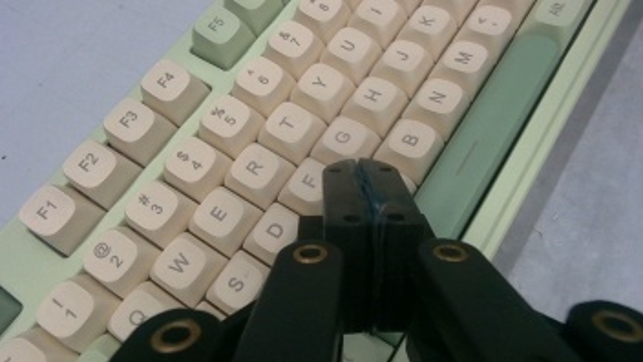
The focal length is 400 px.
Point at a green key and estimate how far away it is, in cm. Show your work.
Pixel: (223, 37)
Endpoints: (199, 21), (240, 56)
Apparent size = √((240 - 199)² + (56 - 21)²) = 54 px
Actual size ≈ 1.9 cm
Distance = focal length × actual size / apparent size = 400 × 1.9 / 54 = 14.1 cm
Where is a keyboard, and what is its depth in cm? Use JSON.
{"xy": [432, 86], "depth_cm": 13.3}
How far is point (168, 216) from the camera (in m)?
0.122
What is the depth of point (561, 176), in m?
0.146
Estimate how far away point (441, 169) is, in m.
0.123
